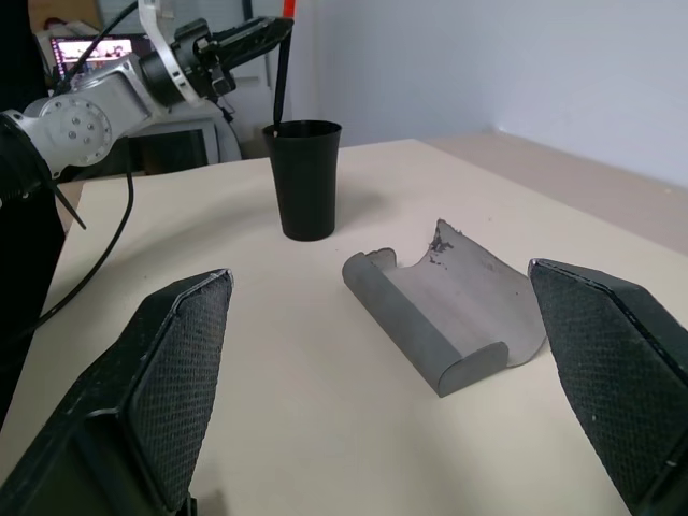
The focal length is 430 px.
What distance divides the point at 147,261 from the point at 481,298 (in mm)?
320

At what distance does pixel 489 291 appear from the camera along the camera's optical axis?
0.352 meters

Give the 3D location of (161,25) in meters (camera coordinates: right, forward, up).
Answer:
(-0.149, 0.354, 0.196)

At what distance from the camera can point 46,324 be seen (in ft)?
1.129

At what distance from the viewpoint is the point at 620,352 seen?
7.0 cm

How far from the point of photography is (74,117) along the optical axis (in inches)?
13.32

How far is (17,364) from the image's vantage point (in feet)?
1.046

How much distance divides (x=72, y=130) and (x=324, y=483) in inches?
12.79

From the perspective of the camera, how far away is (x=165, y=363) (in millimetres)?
65

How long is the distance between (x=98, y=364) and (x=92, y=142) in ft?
1.156

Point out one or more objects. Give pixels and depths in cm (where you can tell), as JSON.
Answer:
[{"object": "flat grey case", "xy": [452, 318], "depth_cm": 33.5}, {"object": "tall black plastic cup", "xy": [303, 178]}]

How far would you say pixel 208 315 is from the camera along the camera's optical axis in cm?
8.5

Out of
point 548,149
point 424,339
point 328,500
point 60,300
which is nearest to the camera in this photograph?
point 328,500

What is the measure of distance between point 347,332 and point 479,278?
0.405 ft

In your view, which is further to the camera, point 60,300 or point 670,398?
point 60,300

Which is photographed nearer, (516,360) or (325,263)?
(516,360)

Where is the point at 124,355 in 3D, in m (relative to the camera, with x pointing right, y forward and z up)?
(-0.032, 0.063, -0.015)

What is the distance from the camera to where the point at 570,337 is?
0.085m
